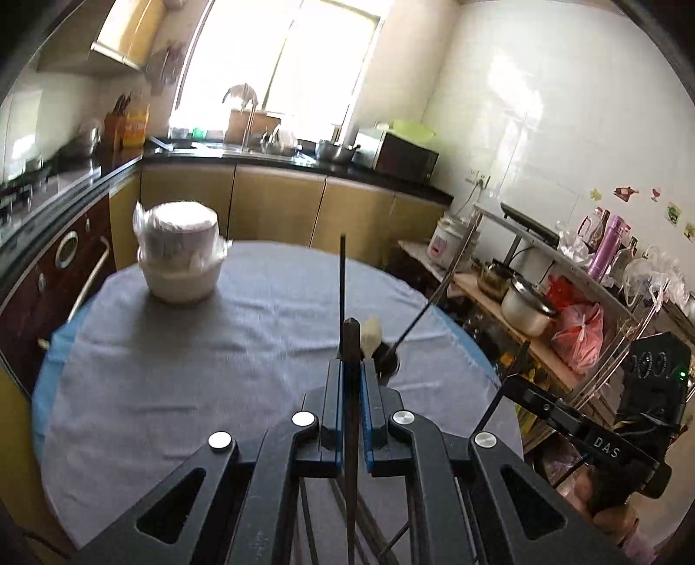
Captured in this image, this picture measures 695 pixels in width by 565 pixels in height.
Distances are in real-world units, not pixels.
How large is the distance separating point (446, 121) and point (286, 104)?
1.096 metres

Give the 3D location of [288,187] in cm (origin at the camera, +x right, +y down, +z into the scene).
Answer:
(-26.4, -50.0, 111.8)

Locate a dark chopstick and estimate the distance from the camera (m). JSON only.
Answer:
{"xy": [349, 343], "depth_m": 0.122}

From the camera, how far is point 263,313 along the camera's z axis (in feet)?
1.599

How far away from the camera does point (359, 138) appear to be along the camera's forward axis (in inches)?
60.59

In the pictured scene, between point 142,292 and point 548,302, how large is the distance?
3.778 feet

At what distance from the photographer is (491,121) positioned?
119.1 centimetres

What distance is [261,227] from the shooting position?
1.173 meters

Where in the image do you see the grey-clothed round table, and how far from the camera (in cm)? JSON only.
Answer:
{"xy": [216, 347], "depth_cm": 38.6}

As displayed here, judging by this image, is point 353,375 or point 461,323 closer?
point 353,375

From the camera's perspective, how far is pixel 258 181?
1.038 meters

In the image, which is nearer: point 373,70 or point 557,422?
point 557,422

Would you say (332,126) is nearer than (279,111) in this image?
No

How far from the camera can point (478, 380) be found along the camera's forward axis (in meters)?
0.490

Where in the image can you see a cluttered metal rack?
(586, 278)

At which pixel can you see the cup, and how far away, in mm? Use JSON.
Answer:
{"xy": [388, 363], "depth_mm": 336}

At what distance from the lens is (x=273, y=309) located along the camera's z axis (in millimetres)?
503

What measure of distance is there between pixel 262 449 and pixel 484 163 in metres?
1.723

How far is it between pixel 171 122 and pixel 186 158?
643mm

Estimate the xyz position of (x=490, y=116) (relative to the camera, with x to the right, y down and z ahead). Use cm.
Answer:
(88.4, -112.5, 118.6)

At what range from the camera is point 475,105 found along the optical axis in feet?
4.123
